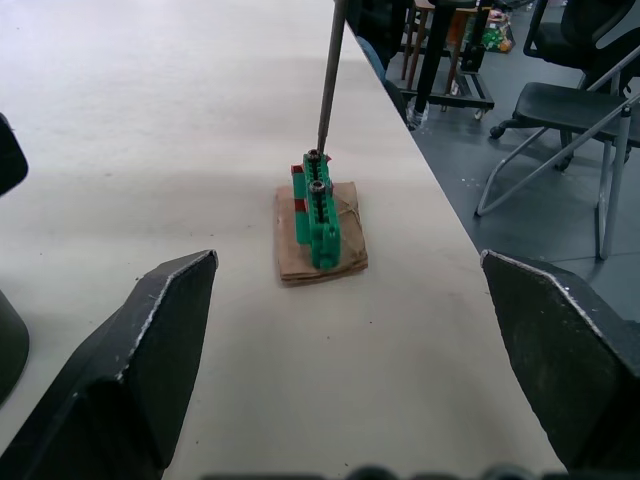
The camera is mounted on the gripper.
In this image, the depth of the small green screw holder at <318, 214> is roughly 5 inches.
From the lens, pixel <552, 378> is about 3 inches away.
Out of pixel <195, 87> and pixel <337, 206>, closest to the camera is pixel <337, 206>.
The distance separating the small green screw holder at <318, 214> and pixel <197, 202> is roughly 2 inches.
